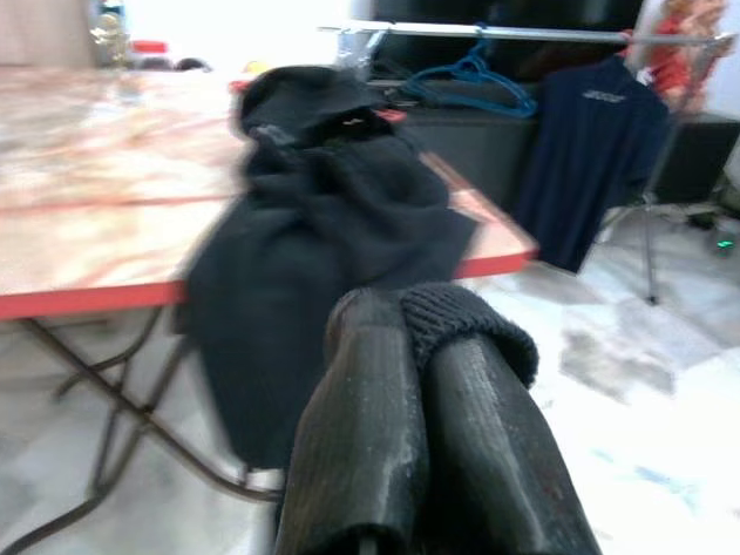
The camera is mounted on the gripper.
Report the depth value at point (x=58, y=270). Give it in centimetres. Approximately 31.7cm.
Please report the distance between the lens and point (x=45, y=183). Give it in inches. I'd estimate 17.2in.
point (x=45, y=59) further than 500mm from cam yes
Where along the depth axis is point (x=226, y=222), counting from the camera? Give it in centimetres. Estimated at 35.2cm.
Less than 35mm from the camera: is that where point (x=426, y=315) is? no
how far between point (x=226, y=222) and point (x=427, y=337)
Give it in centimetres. ~30.8cm
